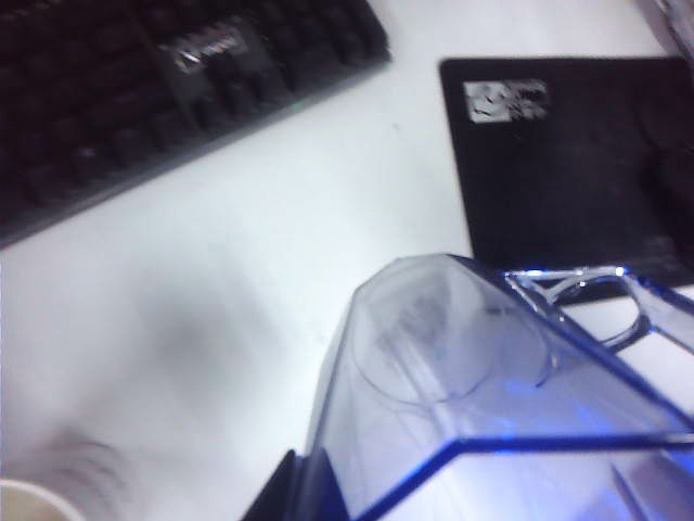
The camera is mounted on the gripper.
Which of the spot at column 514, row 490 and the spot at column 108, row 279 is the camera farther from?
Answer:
spot at column 108, row 279
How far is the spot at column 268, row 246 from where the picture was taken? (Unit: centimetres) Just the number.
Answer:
33.1
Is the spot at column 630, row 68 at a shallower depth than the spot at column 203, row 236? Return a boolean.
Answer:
False
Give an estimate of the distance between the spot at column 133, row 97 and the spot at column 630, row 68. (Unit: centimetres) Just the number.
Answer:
40.7
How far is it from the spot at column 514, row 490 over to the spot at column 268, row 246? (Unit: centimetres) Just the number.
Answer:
22.8
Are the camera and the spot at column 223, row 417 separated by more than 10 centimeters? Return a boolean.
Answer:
True
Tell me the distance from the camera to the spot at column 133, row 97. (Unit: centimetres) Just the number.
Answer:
28.6
